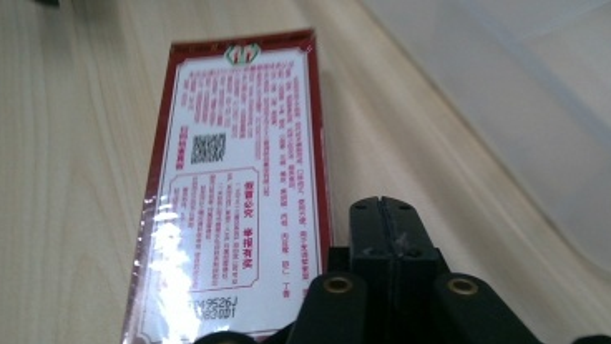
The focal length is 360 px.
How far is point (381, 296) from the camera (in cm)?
7.5
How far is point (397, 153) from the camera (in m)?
0.145
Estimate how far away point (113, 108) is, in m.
0.161
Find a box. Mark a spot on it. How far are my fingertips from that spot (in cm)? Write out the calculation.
Where the fingertips would meet: at (371, 220), depth ≈ 11.2 cm
Box: at (234, 241), depth ≈ 10.7 cm
Ahead = object depth - fingertip depth = 10.7 - 11.2 = -0.5 cm
Right of the fingertips ≈ -4.1 cm
Down from the fingertips ≈ 0.6 cm
Distance = sqrt(ahead^2 + right^2 + down^2) = sqrt((-0.5)^2 + (-4.1)^2 + 0.6^2) = 4.2 cm
